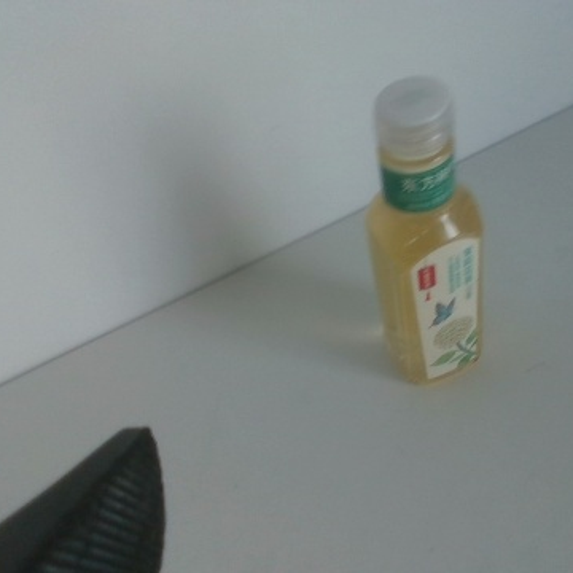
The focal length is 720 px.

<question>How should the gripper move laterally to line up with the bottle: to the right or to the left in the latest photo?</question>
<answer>right</answer>
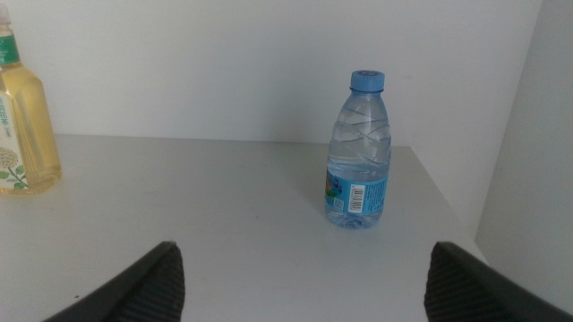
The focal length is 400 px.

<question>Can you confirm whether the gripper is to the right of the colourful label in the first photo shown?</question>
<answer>no</answer>
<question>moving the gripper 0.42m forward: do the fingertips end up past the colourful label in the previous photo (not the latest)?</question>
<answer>yes</answer>
